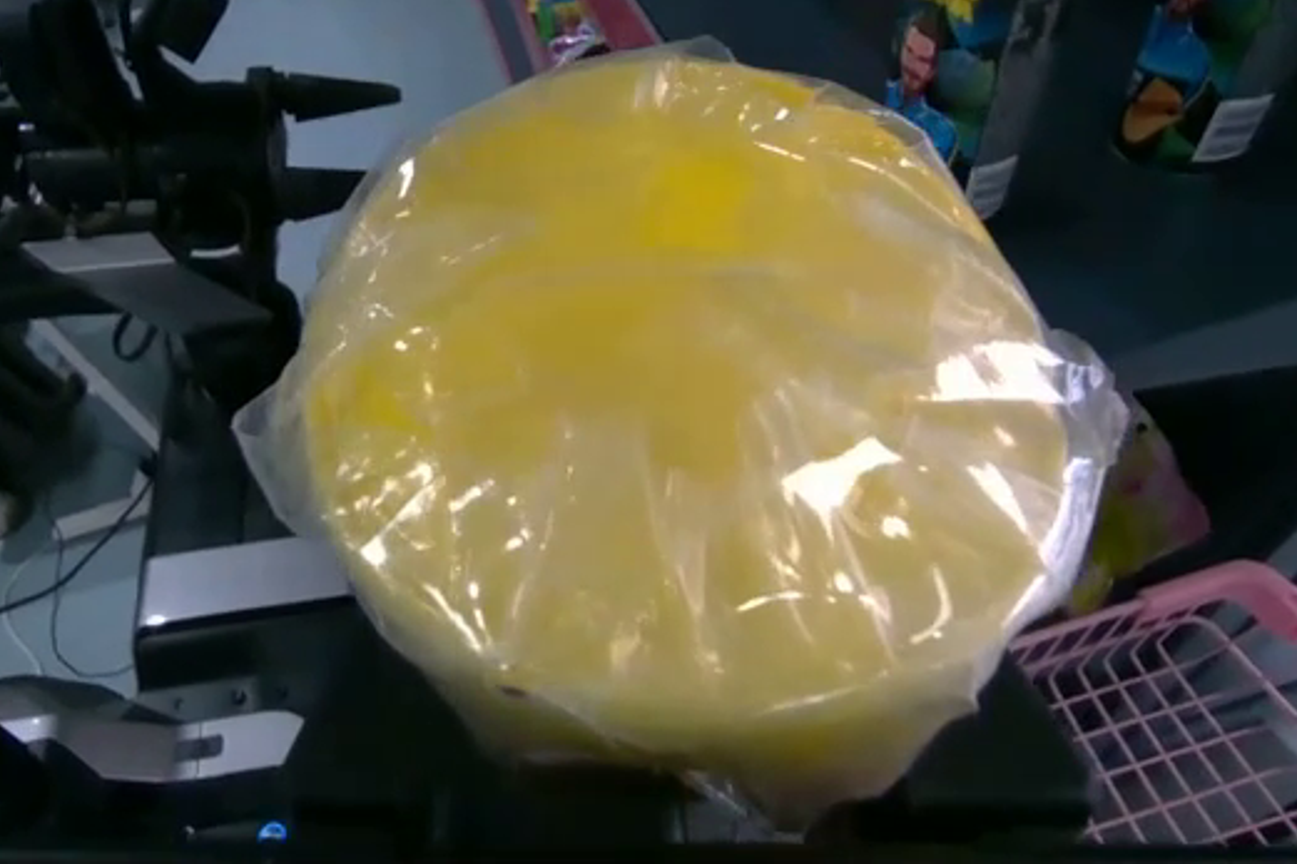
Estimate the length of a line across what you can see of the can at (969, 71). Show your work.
Physical size ≈ 6.5 cm
Edge pixels: (893, 46), (1042, 95)
Apparent size = √((1042 − 893)² + (95 − 46)²) = 157 px
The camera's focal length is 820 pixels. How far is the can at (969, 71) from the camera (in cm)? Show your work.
Depth = focal length × physical size / apparent size = 820 × 6.5 / 157 = 33.9 cm
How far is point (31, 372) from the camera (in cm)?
164.5
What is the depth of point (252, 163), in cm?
45.9
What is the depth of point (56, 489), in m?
1.64
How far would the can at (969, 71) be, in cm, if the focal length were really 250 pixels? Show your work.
Depth = focal length × physical size / apparent size = 250 × 6.5 / 157 = 10.4 cm
